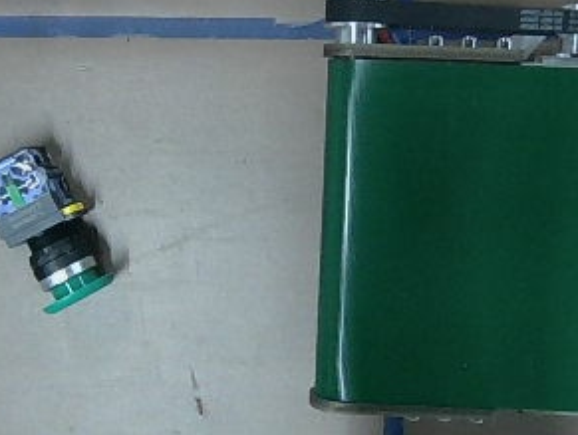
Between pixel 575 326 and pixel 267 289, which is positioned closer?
pixel 575 326

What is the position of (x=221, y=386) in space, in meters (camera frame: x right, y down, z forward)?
(-0.035, 0.089, 0.481)

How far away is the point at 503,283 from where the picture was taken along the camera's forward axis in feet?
1.299

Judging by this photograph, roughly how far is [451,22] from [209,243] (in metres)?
0.166

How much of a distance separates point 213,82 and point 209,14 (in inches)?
1.28

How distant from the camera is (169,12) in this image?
0.457 metres

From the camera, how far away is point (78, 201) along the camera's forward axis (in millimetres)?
470

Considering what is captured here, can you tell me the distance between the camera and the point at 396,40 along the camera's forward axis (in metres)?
0.395

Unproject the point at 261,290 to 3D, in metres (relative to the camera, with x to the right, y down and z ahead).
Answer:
(-0.014, 0.038, 0.474)

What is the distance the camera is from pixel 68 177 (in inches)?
18.50

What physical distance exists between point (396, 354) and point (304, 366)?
0.292 ft

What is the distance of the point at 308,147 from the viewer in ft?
1.518

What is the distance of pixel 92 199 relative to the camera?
471mm

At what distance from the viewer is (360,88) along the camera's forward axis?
1.267 feet

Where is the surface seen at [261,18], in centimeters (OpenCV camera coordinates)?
(-1.4, -9.7, 45.5)

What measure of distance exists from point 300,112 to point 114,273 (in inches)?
4.99

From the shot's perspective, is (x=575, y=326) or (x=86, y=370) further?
(x=86, y=370)

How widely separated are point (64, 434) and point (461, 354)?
22.1 cm

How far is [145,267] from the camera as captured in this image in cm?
47.4

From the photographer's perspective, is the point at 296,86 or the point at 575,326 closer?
the point at 575,326

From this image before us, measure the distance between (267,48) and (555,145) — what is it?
0.493 feet
